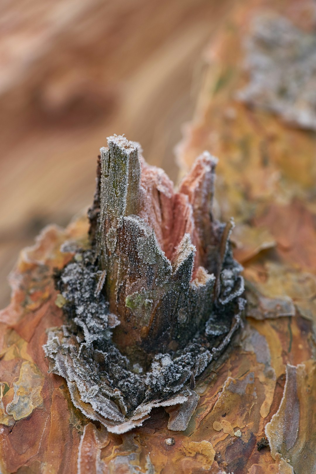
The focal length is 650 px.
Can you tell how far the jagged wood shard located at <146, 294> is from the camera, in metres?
It's 0.119 m away.
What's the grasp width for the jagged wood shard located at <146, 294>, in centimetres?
Around 3.4 cm, I'd say.
